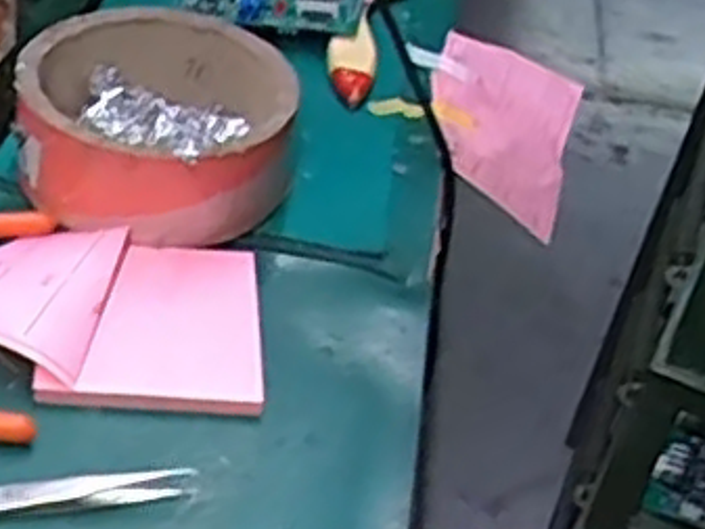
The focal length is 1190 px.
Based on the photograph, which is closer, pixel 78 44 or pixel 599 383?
pixel 78 44

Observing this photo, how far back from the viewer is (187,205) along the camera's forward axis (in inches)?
19.30

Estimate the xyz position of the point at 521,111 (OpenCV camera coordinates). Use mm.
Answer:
(96, -88, 693)

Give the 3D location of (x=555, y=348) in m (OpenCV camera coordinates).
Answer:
(0.288, 0.120, 1.748)

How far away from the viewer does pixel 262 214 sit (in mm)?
528

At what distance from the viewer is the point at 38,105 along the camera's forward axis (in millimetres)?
482

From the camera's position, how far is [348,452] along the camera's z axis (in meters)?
0.440

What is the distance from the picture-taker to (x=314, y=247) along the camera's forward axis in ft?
1.724

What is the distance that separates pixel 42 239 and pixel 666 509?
39.7cm

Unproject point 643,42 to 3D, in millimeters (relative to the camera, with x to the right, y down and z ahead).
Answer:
(623, -480, 2644)

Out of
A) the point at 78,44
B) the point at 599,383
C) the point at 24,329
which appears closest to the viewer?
the point at 24,329

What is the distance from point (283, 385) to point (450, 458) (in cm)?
108.1

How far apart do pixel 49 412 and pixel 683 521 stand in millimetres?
402

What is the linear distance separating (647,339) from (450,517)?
1.317 ft

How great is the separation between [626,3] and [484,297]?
0.997 metres

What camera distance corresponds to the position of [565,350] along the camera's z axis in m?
1.753

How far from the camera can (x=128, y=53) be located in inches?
22.25

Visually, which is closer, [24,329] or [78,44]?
[24,329]

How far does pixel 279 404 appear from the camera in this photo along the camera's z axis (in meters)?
0.453

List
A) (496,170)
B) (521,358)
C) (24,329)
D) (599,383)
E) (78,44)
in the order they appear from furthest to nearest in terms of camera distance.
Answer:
(521,358) > (599,383) > (496,170) > (78,44) > (24,329)

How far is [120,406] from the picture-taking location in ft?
1.434

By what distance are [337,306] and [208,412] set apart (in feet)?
0.274

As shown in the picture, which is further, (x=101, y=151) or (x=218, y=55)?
(x=218, y=55)
